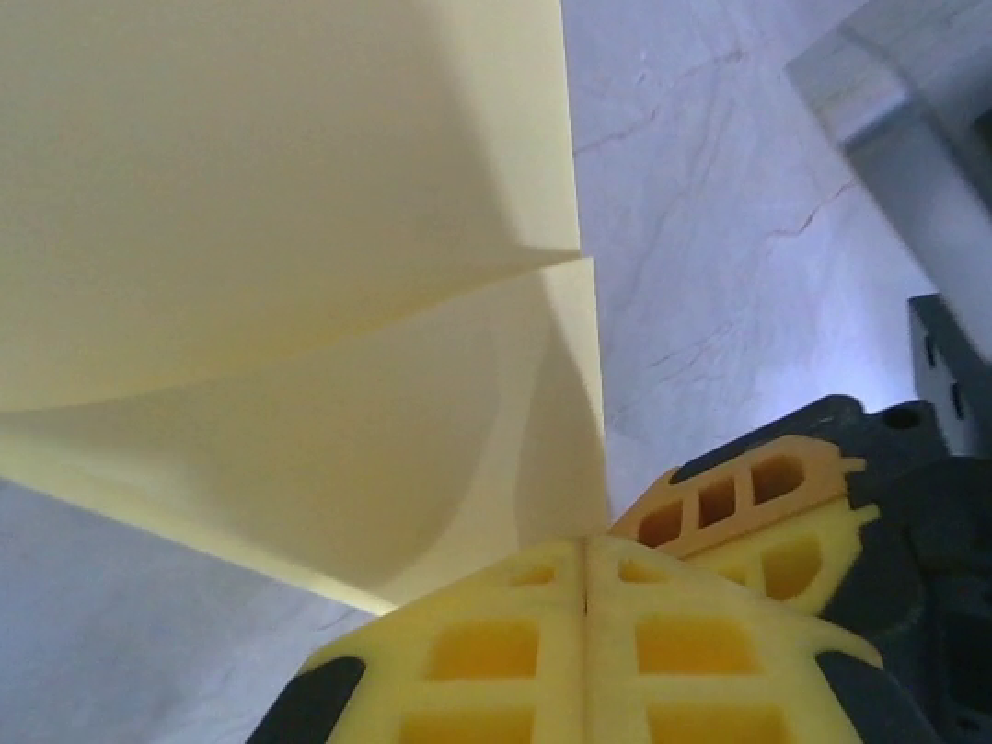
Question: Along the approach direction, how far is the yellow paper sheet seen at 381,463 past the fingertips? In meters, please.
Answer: 0.018 meters.

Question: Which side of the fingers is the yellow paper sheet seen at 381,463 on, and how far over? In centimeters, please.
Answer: Left by 3.0 centimeters.

